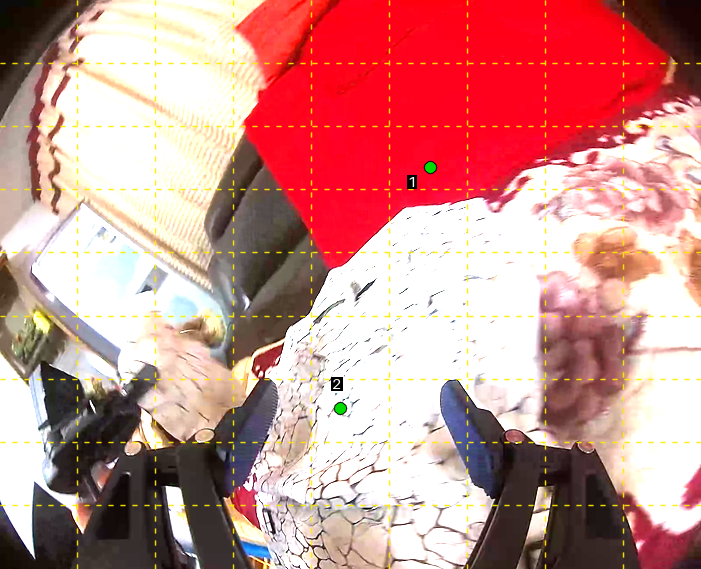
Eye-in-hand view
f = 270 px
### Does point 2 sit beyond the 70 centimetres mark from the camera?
No

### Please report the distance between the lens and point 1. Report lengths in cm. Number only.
37.9

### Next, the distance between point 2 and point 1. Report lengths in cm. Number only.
37.8

